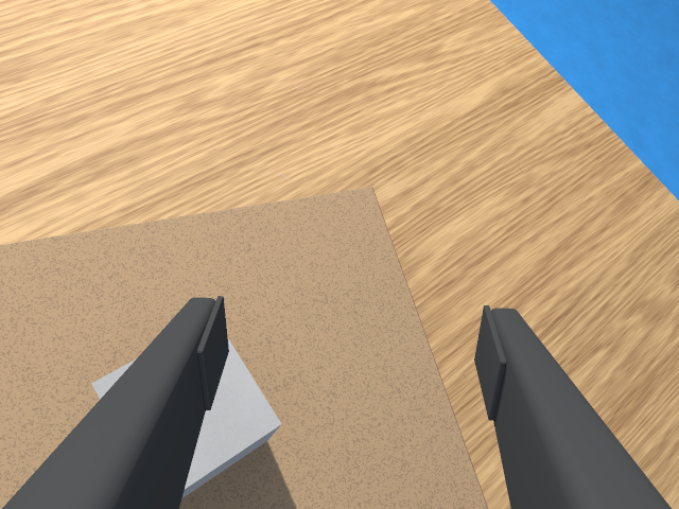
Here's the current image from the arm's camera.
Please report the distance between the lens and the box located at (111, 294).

Roughly 26.1 cm

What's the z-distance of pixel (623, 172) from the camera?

Roughly 39.8 cm

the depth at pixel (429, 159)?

Roughly 36.5 cm

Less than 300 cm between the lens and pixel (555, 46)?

Yes

